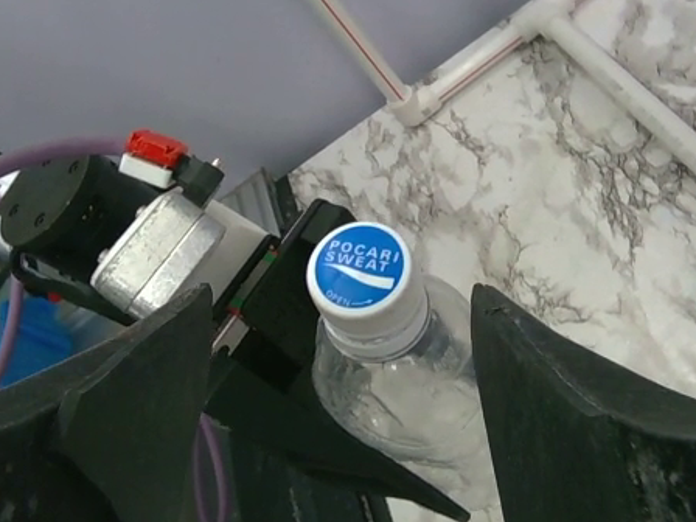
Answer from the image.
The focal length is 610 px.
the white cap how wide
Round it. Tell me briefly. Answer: I'd estimate 1 inch.
